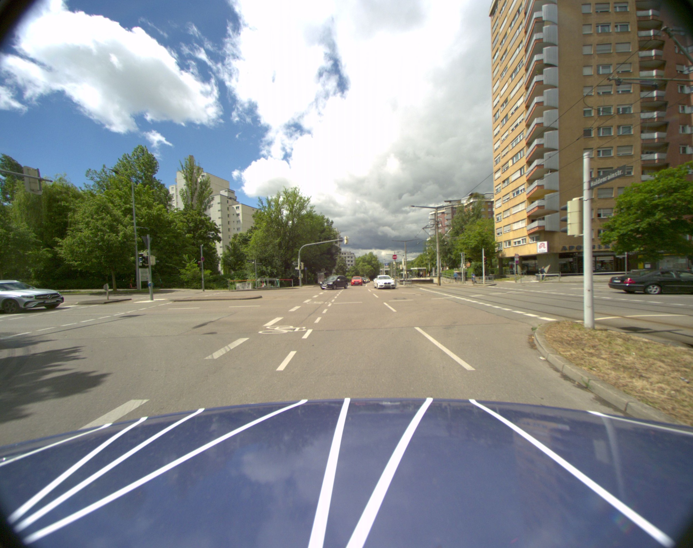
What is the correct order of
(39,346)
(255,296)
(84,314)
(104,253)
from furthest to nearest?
1. (104,253)
2. (255,296)
3. (84,314)
4. (39,346)

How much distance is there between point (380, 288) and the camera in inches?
983

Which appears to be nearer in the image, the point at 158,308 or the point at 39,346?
the point at 39,346

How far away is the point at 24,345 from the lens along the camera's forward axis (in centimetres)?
667

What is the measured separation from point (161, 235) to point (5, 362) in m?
27.6

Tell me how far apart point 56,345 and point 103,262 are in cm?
2220

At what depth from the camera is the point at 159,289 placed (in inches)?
897

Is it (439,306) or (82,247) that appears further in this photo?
(82,247)

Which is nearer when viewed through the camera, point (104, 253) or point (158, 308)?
point (158, 308)

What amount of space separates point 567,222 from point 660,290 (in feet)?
47.3

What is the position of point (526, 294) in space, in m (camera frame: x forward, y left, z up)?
(16.27, -11.91, -1.19)

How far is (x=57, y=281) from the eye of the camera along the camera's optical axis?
25.9m

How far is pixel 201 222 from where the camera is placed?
1568 inches

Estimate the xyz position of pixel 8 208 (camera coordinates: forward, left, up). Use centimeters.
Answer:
(2121, 2953, 593)

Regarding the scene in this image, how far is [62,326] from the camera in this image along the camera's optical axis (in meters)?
9.28

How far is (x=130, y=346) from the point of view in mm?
6253

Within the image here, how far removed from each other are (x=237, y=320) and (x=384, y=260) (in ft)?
135

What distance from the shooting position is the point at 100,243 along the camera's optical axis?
793 inches

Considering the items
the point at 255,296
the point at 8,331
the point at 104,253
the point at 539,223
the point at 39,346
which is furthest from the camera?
the point at 539,223

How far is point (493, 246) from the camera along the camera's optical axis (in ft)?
150

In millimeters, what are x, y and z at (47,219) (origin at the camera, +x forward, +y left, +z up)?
(25602, 31599, 6059)

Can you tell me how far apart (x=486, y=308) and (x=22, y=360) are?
14425 millimetres

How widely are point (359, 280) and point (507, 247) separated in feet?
94.9
